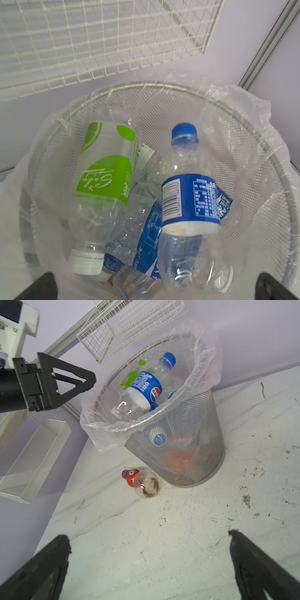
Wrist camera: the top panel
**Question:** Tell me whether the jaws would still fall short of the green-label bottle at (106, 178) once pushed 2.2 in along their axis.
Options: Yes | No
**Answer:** Yes

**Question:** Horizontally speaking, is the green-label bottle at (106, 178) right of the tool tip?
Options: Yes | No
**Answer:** No

